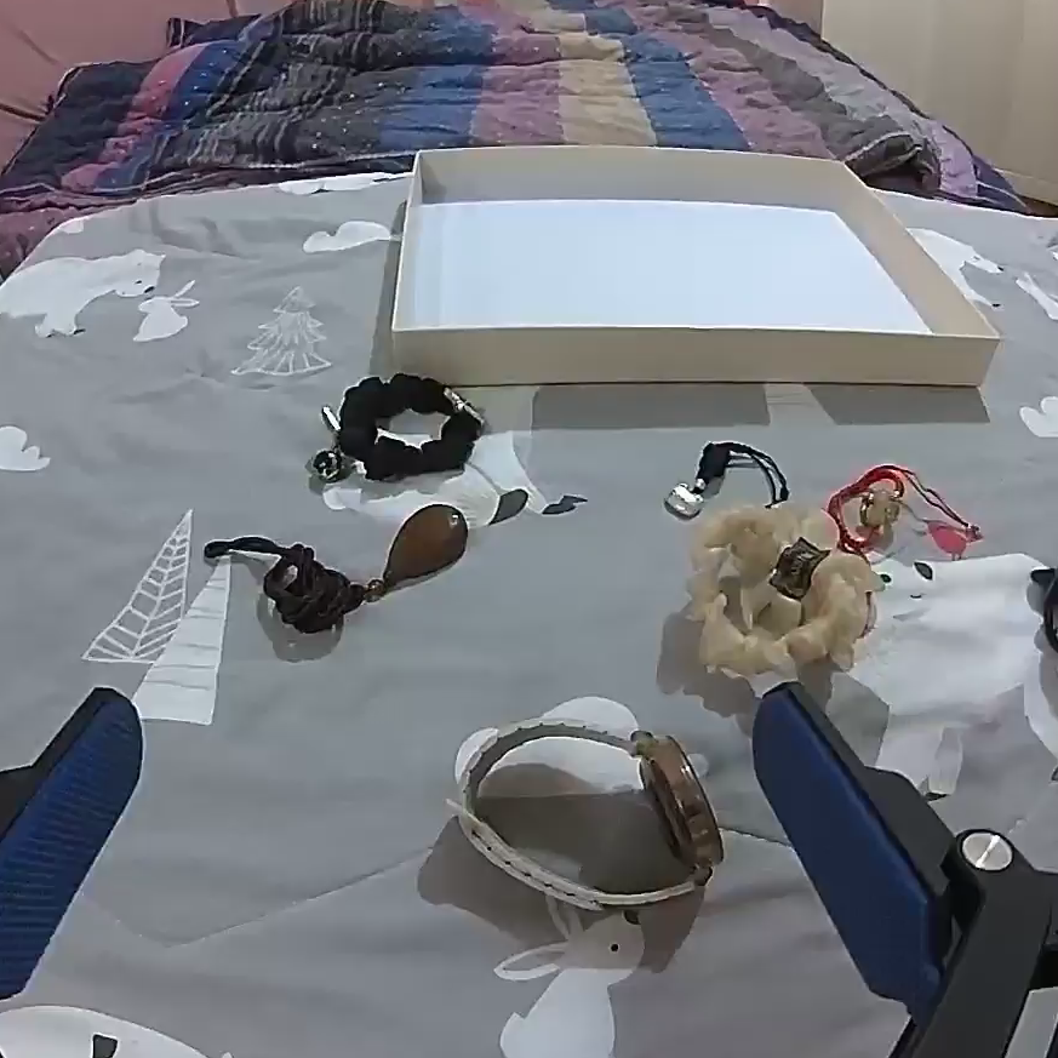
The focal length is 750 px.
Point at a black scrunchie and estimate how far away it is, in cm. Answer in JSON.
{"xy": [371, 405], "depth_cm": 33.8}
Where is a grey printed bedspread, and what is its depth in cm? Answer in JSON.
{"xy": [310, 1045], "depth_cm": 16.7}
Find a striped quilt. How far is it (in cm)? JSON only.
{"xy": [310, 87], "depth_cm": 150.9}
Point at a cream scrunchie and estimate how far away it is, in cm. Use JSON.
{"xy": [761, 634], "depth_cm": 25.0}
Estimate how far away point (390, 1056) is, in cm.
16.5
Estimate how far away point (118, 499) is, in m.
0.325
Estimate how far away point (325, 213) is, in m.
0.508
